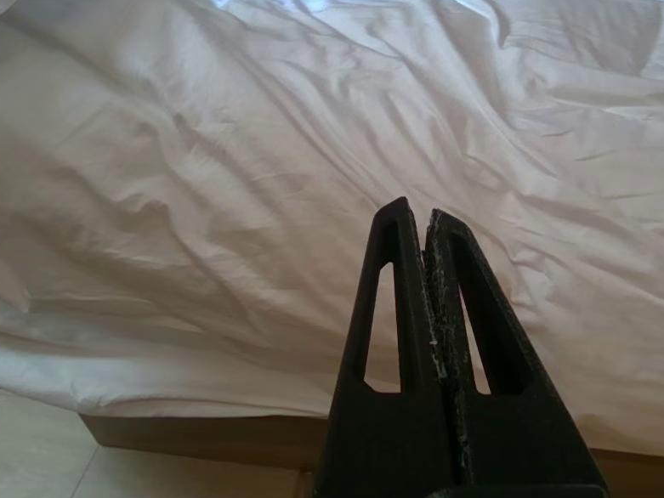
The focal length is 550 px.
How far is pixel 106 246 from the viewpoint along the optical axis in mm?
443

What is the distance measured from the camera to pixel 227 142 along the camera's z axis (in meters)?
0.410

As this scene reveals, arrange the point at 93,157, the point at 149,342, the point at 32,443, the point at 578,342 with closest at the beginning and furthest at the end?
the point at 578,342, the point at 93,157, the point at 149,342, the point at 32,443

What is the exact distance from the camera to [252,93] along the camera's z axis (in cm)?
41.8

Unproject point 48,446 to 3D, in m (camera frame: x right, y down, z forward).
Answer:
(-0.425, 0.300, 0.879)

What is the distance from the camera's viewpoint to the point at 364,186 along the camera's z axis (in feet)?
1.285

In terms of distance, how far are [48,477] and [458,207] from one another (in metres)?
0.770

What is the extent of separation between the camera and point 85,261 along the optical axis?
0.456 m

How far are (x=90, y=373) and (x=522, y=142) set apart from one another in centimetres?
48.2

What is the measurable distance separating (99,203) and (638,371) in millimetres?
404

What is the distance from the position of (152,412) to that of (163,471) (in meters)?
0.304

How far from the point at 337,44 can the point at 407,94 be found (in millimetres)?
100

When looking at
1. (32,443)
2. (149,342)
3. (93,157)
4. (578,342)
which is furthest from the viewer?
(32,443)

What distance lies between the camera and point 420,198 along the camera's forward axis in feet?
1.291

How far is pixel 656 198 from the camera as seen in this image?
0.378 metres

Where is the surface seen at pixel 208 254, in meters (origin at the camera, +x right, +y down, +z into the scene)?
(-0.089, 0.005, 0.417)

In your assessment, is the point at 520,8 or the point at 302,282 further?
the point at 520,8

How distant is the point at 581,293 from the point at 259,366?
30.0 cm

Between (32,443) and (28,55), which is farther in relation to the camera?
(32,443)

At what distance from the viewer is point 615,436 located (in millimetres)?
385

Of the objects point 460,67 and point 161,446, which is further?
point 161,446

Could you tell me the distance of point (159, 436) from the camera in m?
0.800

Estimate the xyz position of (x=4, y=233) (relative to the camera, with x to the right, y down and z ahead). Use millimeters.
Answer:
(-250, -12, 451)
